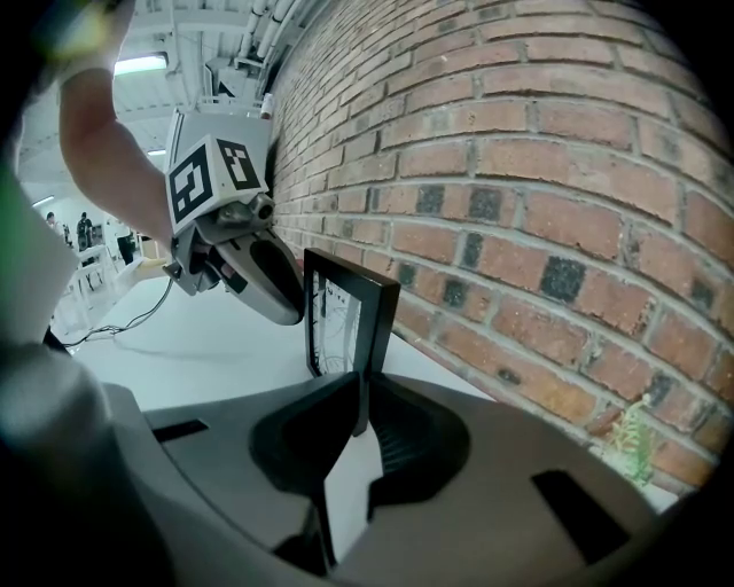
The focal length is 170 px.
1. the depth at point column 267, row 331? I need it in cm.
27.0 centimetres
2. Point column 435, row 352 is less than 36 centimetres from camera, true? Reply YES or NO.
YES
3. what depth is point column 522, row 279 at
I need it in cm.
15.0 centimetres
